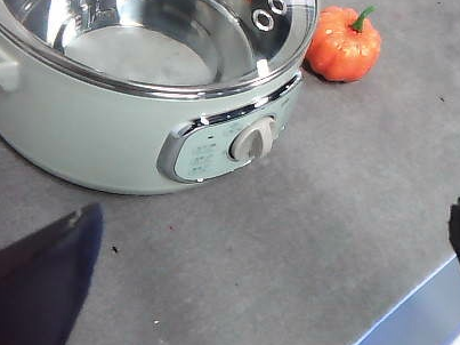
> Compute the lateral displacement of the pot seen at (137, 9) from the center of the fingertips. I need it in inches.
5.2 inches left
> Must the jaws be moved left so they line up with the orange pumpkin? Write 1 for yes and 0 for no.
0
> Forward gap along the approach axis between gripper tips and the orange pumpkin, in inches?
about 15.6 inches
